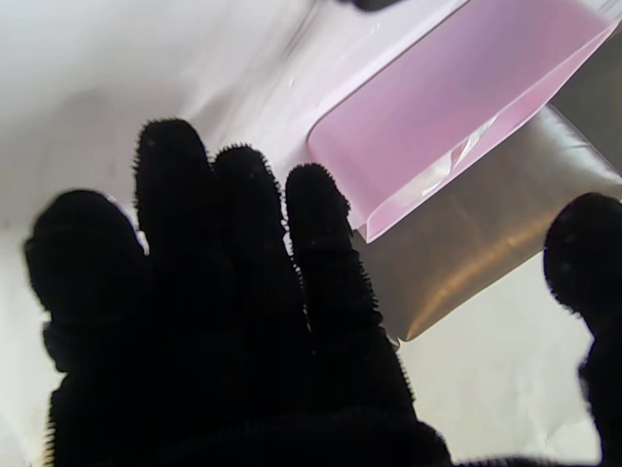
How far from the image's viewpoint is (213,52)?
0.12 meters

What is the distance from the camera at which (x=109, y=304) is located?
0.247 ft

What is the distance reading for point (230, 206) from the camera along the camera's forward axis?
4.01 inches

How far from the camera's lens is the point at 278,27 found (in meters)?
0.13

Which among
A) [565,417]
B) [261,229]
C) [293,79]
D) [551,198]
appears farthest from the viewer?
[551,198]

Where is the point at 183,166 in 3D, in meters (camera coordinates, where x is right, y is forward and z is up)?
(-0.035, 0.097, 0.018)

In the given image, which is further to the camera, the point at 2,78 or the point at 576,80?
the point at 576,80

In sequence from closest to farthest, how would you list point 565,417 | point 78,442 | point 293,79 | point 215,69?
point 78,442, point 215,69, point 293,79, point 565,417

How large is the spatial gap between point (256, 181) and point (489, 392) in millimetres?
507

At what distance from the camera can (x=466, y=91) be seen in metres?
0.19

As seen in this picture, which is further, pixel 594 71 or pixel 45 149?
pixel 594 71

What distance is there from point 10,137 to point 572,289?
152 mm

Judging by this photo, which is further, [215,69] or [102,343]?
[215,69]

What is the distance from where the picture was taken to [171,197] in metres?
0.09

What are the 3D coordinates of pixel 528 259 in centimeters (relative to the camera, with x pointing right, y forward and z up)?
(29.3, 51.3, -3.5)

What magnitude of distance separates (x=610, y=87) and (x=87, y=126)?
0.67 meters

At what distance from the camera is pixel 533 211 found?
0.53 m

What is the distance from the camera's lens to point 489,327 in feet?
1.66

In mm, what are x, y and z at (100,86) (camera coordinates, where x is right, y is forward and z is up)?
(-63, 103, 44)

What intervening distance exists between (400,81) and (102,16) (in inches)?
6.06

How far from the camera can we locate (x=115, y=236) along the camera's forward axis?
81 millimetres

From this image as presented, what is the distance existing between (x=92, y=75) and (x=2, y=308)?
0.427 feet

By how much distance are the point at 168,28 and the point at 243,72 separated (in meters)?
0.04
